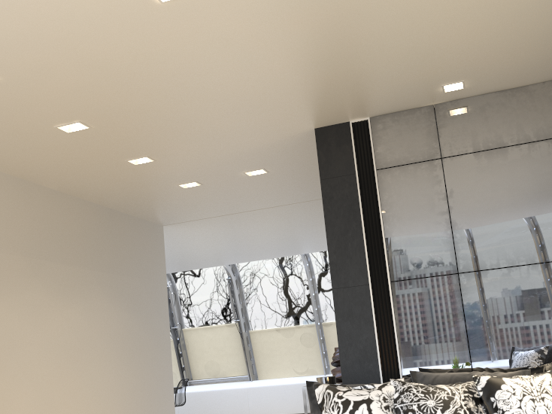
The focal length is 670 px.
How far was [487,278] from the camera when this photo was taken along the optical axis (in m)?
4.80

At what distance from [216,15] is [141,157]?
239 centimetres

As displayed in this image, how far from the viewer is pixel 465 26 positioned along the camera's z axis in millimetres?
3974

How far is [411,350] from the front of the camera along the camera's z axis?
4875mm

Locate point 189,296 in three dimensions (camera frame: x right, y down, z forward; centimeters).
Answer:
(-180, 188, 1387)

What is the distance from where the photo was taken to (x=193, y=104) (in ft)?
15.4

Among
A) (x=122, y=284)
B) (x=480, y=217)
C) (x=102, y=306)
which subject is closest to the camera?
(x=480, y=217)

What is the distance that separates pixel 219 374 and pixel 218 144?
9139mm

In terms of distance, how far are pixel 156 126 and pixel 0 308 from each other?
6.68 ft

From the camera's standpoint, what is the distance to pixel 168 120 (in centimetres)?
497

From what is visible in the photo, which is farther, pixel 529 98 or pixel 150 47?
pixel 529 98

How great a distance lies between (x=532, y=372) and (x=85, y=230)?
14.5 ft

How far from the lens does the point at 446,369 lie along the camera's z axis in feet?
15.6

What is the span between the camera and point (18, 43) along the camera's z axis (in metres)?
3.64

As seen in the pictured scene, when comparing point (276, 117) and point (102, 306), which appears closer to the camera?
point (276, 117)

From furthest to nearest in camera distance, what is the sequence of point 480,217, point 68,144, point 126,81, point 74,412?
point 74,412, point 68,144, point 480,217, point 126,81

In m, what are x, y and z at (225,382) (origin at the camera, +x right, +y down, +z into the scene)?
(-1.04, 3.62, 13.65)

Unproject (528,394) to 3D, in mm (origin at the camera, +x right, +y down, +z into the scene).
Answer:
(1490, 1109, 3918)

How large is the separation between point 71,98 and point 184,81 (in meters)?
0.76

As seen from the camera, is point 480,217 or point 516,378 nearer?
point 516,378

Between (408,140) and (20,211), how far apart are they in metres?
3.42

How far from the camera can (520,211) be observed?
15.8ft

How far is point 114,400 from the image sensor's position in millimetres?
6787
